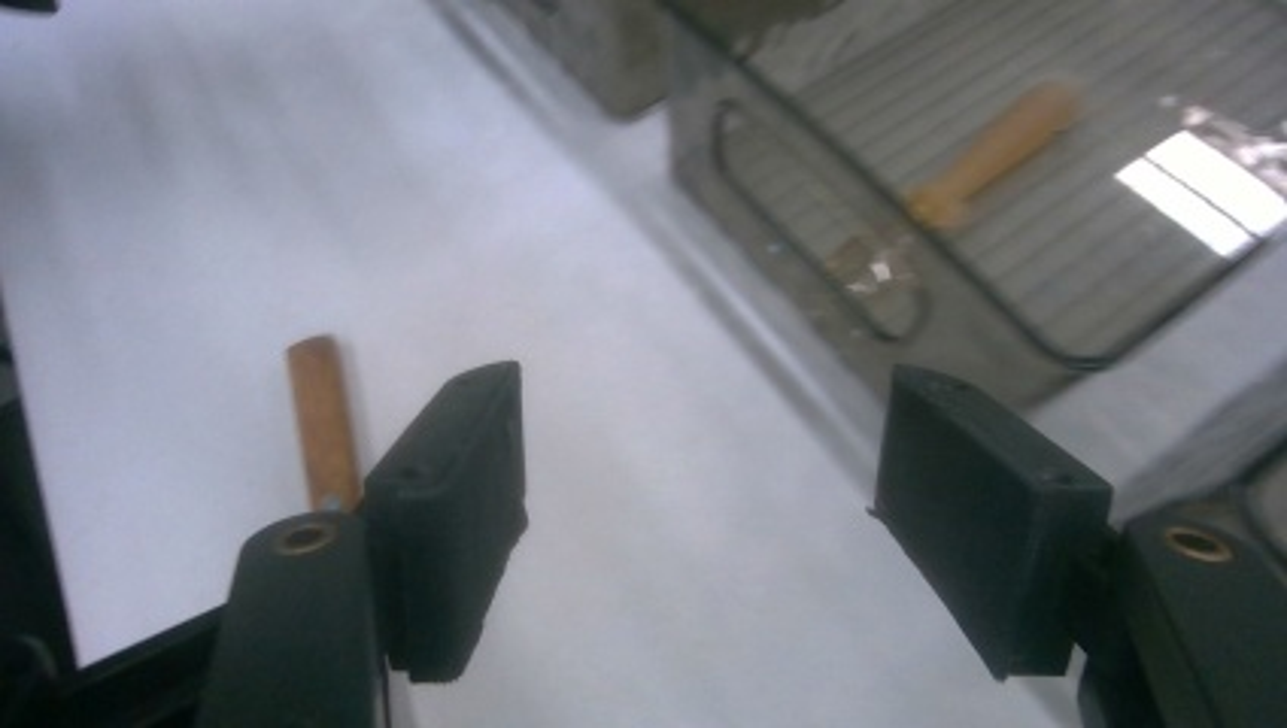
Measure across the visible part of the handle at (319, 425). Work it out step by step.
True size ≈ 1.5 cm
Edge pixels: (298, 429), (346, 422)
Size in the image = √((346 - 298)² + (429 - 422)²) = 49 px
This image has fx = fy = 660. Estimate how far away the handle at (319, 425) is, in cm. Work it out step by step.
Distance from the camera = focal length · true size / size in the image = 660 · 1.5 / 49 = 20.2 cm
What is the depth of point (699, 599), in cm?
18.9
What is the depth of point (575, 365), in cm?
22.2
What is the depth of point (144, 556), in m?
0.204
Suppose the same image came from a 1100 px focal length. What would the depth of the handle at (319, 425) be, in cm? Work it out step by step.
Distance from the camera = focal length · true size / size in the image = 1100 · 1.5 / 49 = 33.7 cm
